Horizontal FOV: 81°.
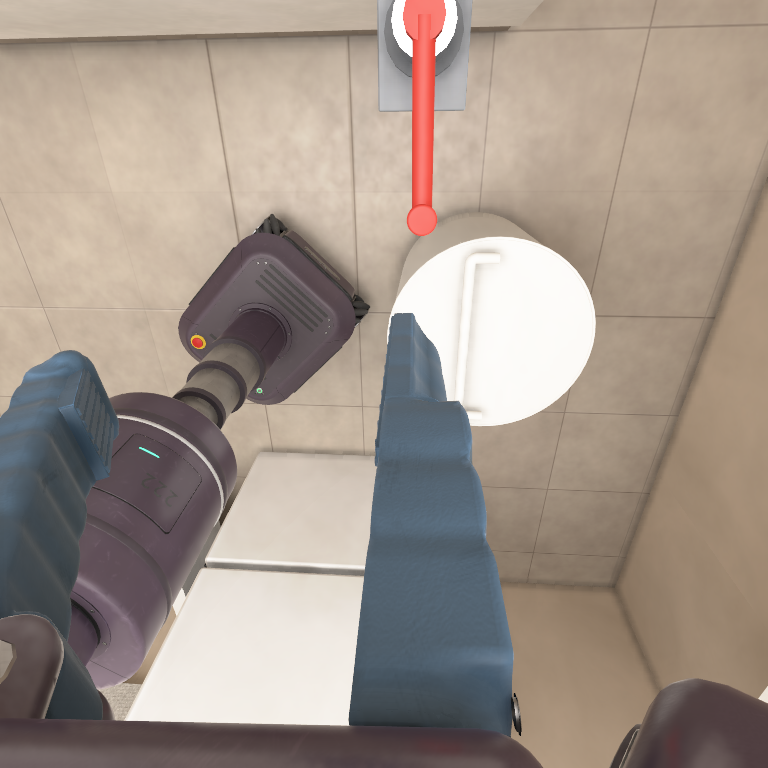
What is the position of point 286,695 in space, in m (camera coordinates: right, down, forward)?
(-0.228, 0.728, 1.049)

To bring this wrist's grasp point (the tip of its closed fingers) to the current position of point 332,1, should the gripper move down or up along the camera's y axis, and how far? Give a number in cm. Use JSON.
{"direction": "up", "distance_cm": 69.7}

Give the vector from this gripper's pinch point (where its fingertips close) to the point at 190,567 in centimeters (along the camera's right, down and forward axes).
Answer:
(-30.1, 29.6, 49.7)

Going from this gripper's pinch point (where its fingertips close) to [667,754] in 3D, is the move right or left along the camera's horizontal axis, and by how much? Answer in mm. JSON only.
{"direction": "right", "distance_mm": 31}

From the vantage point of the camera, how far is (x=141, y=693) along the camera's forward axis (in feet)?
3.46

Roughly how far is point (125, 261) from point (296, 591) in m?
1.20

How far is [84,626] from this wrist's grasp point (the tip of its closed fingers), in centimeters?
56.3

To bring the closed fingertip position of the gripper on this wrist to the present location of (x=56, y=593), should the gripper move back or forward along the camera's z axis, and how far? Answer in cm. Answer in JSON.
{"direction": "back", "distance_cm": 8.8}

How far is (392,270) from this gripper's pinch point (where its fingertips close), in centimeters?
131.7

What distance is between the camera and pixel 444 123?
1.25 m

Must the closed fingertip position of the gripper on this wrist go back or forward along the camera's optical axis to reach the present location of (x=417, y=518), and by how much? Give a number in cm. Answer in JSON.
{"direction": "back", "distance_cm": 11.0}

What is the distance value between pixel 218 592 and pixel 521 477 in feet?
3.92

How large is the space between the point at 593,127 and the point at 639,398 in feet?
3.03

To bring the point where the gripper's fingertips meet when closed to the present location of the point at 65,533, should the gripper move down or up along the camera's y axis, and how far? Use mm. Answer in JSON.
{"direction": "down", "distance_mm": 54}

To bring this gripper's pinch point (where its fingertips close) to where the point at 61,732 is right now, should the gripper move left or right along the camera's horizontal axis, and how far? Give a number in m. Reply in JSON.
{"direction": "left", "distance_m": 0.041}

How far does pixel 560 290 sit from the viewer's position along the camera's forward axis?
3.268 feet

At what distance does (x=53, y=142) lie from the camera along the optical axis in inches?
52.89

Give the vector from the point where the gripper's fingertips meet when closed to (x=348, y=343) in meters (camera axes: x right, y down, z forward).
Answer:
(-0.130, -0.131, 1.406)

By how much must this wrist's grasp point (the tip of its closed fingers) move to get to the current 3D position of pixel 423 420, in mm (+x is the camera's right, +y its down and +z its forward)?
(6, 23, -83)

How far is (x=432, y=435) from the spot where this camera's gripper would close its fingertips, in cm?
9.2
